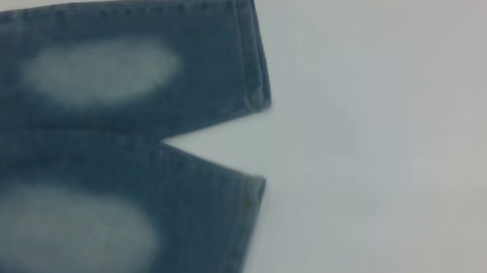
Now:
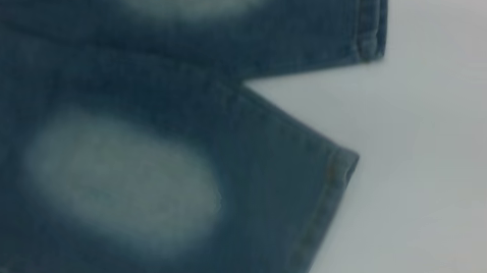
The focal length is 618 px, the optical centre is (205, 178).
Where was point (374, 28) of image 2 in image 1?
[259, 84]
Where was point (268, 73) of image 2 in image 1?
[180, 132]
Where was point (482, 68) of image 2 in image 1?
[349, 101]
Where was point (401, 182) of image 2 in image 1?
[303, 194]
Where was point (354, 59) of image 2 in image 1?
[247, 110]
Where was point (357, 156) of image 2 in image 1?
[264, 179]
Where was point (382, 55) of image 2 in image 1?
[269, 103]
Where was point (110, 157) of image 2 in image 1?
[52, 218]
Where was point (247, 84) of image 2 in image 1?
[164, 141]
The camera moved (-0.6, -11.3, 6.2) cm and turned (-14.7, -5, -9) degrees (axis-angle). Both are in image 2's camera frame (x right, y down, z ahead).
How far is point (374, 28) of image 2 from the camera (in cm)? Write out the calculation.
Match in image 1: (259, 84)
Lens distortion: small
With the camera's turn undone = (259, 84) rotated by (14.7, 5, 9) degrees = (349, -75)
Parallax in y = -75 - 28 = -103 px
Pixels from centre = -75 - 178 = -253 px
Depth = (focal length · move down - pixels from centre · move ahead) / parallax = (618 · (-11.3) - (-253) · 6.2) / (-103) = (-6983.4 - (-1568.6)) / (-103) = -5414.8 / (-103) = 52.6 cm
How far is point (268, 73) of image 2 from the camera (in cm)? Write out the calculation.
Match in image 1: (180, 132)
Lens distortion: small
With the camera's turn undone = (180, 132) rotated by (14.7, 5, 9) degrees = (255, -33)
Parallax in y = -33 - 73 = -106 px
Pixels from centre = -33 - 178 = -211 px
Depth = (focal length · move down - pixels from centre · move ahead) / parallax = (618 · (-11.3) - (-211) · 6.2) / (-106) = (-6983.4 - (-1308.2)) / (-106) = -5675.2 / (-106) = 53.5 cm
